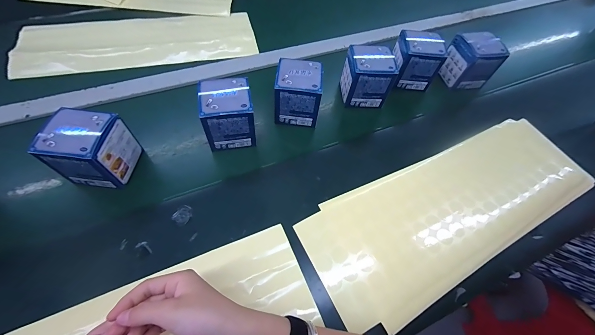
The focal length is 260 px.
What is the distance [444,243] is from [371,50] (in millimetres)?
374

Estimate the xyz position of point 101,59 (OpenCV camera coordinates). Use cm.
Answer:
(-41.8, -22.9, 55.2)

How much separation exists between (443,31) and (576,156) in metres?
0.447

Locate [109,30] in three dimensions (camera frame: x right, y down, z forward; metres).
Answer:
(-0.432, -0.315, 0.596)

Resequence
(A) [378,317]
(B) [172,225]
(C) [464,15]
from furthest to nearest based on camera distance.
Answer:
(C) [464,15]
(B) [172,225]
(A) [378,317]

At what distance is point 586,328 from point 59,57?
139.1 cm

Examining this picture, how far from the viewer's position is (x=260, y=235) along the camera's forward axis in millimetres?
391

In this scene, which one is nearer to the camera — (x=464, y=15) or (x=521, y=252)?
(x=521, y=252)

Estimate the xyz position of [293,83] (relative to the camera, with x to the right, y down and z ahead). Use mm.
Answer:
(-7, -144, 442)

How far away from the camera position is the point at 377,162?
48.8 centimetres

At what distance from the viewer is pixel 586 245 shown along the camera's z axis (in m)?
0.621

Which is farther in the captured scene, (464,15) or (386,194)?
(464,15)

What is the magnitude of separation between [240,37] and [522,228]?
2.274 ft

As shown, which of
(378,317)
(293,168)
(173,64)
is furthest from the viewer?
(173,64)

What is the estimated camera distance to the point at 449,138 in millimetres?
529

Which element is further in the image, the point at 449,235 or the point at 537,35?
the point at 537,35

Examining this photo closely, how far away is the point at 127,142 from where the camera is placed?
409 millimetres

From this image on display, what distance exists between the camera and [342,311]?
1.136 feet

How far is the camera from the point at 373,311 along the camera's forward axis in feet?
1.138

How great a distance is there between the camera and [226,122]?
409 millimetres

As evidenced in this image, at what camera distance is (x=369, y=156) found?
0.498 meters

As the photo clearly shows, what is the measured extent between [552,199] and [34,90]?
3.256 feet

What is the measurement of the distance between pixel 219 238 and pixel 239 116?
0.188 metres
